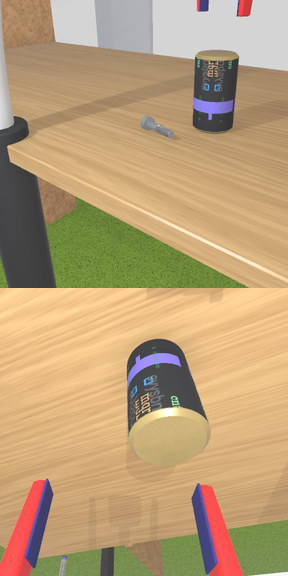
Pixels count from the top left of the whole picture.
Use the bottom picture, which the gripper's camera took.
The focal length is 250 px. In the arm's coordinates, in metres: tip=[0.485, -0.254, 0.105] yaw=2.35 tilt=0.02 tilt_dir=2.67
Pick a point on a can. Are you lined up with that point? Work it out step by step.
Can: pixel (164, 406)
Going straight down, the gripper lands at: (123, 341)
Gap right in the picture ≈ 0.030 m
Gap up in the picture ≈ 0.005 m (as if seen from straight overhead; perspective puts the point's pixel below the landing spot)
Picture right, in the arm's axes = (cos(yaw), sin(yaw)) = (cos(2.35), sin(2.35)) = (-0.703, 0.711)
Picture up, in the arm's axes = (-sin(yaw), cos(yaw)) = (-0.711, -0.703)
Move = gap right × picture right + gap up × picture up = 0.030 × (-0.703, 0.711) + 0.005 × (-0.711, -0.703) = (-0.025, 0.018) m
Goal = tip + move = (0.485, -0.254) + (-0.025, 0.018) = (0.460, -0.236) m
Distance to move = √((-0.025)² + 0.018²) = 0.031 m
Lined up (within 0.02 m)? 0.031 ≥ 0.02, so no
